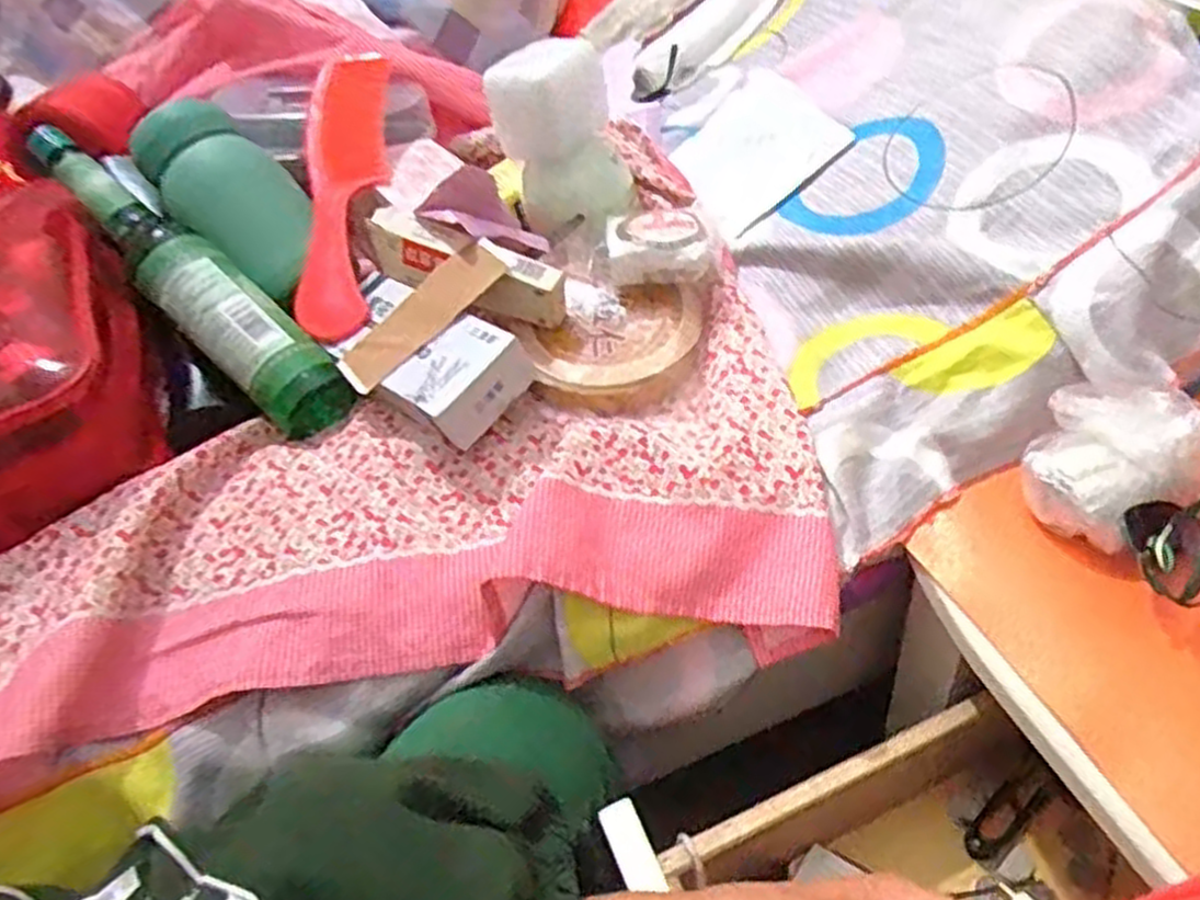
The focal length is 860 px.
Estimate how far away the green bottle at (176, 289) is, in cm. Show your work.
Endpoints: (35, 128), (337, 424)
Actual size ~ 24.6 cm
Size in pixels = sqrt((337 - 35)**2 + (424 - 128)**2) = 423 px
Distance = focal length * actual size / size in pixels = 860 * 24.6 / 423 = 50.0 cm
